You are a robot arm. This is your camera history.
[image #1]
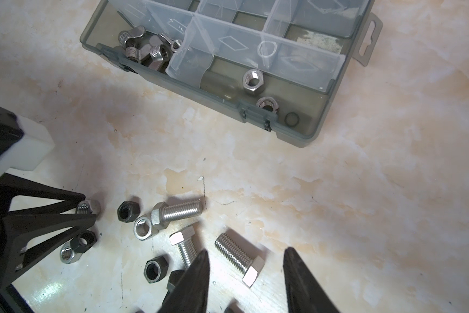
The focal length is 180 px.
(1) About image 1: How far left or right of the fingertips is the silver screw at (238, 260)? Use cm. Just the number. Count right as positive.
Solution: -0.6
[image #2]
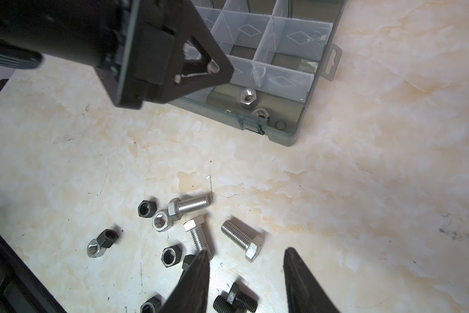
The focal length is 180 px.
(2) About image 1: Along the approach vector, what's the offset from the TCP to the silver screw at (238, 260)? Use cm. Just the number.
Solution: 4.9
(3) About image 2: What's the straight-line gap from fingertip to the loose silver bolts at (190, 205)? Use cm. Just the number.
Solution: 15.5
